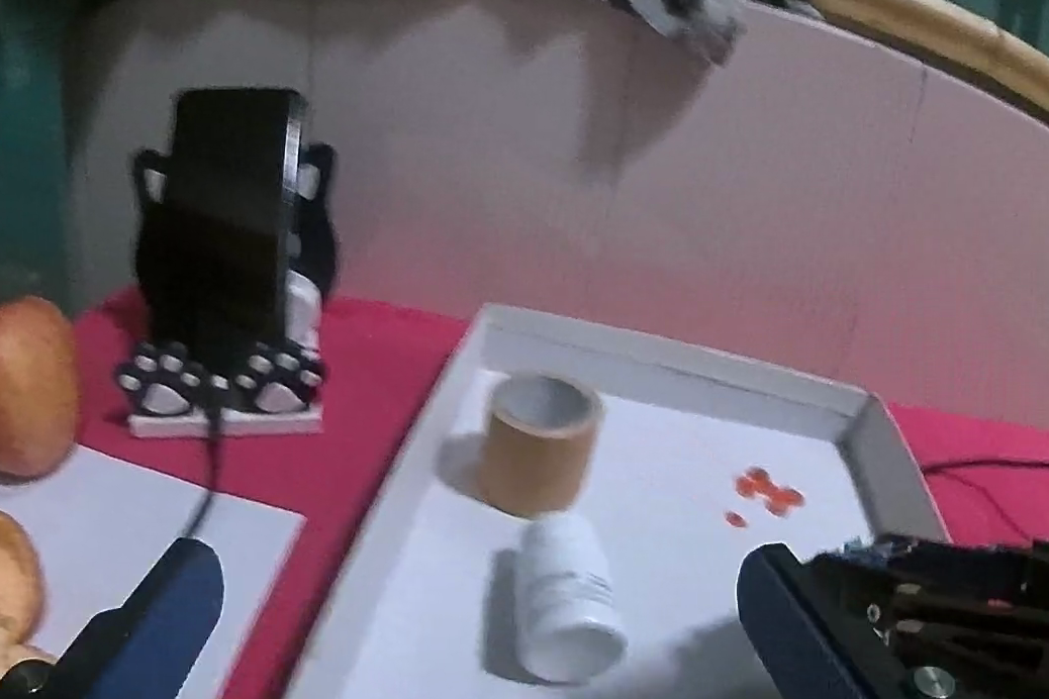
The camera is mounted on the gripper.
For the shortest reach from an image edge to the apple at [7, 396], should the arm enter from the left or right edge?
Answer:
left
Pushing the tape roll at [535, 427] in a straight line until it touches the apple: which way does the tape roll travel in the camera's view, left or right?
Answer:
left
